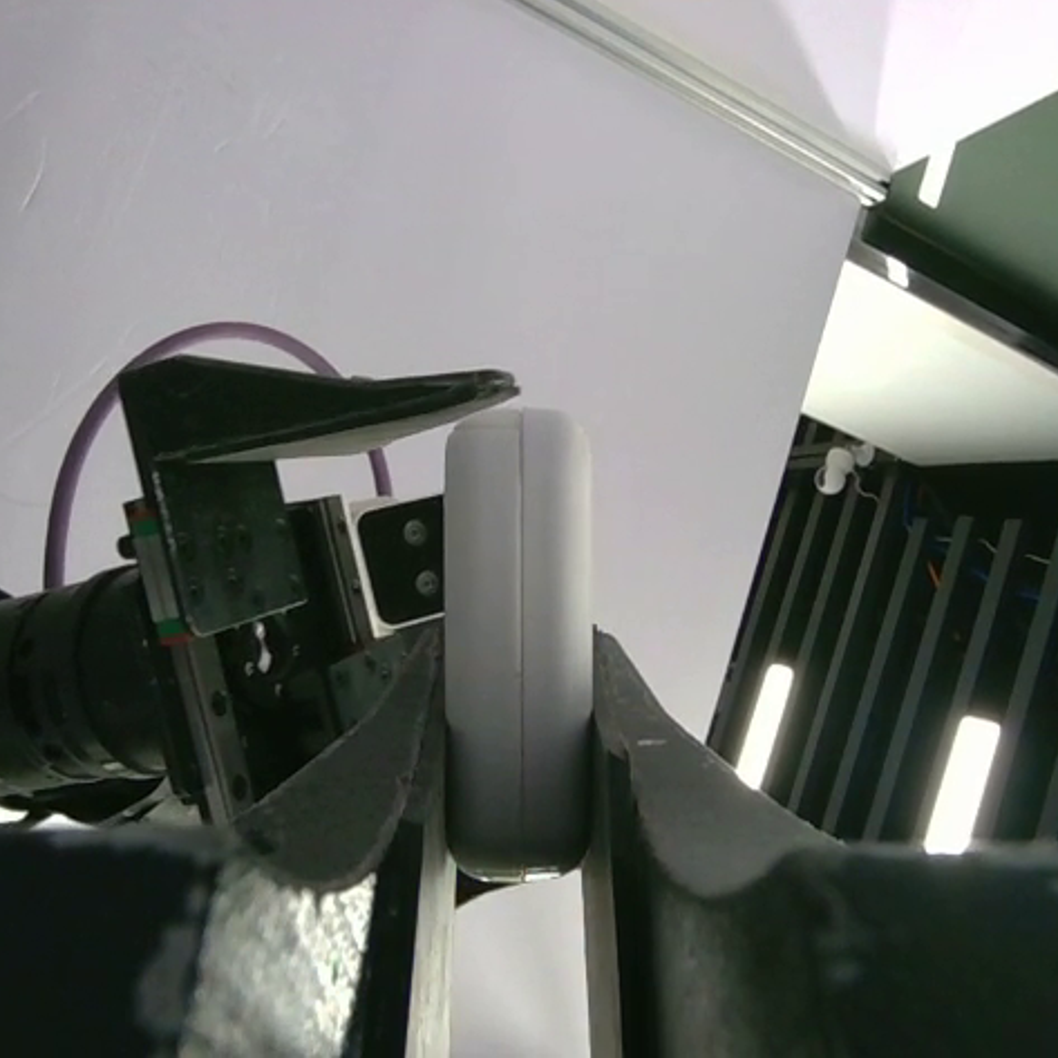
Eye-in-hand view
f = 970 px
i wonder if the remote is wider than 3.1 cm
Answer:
No
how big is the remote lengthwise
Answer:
Approx. 5.0 cm
